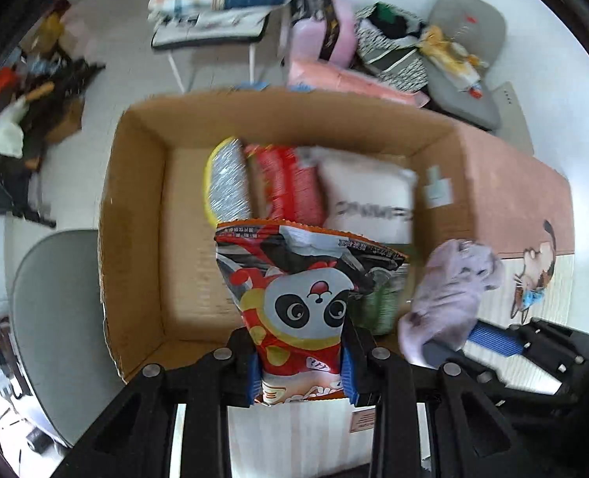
1. How much is the distance from the white bag at (368,198) to the red packet at (290,183) in m? Use a full sentence.
The straight-line distance between the white bag at (368,198) and the red packet at (290,183) is 0.081 m.
2. Based on this photo, what's the distance between the panda snack bag at (301,300) and the yellow-edged packet at (227,179) in m? Use a full sentence.
From the panda snack bag at (301,300) to the yellow-edged packet at (227,179) it is 0.182 m.
3. Checking: how far is the open cardboard box at (141,198) from my camera right now in m? Use a full sentence.
The open cardboard box at (141,198) appears at a camera distance of 0.215 m.
4. Report the depth value at the panda snack bag at (301,300). Measure in m. Use a full sentence.
The scene depth at the panda snack bag at (301,300) is 0.088 m.
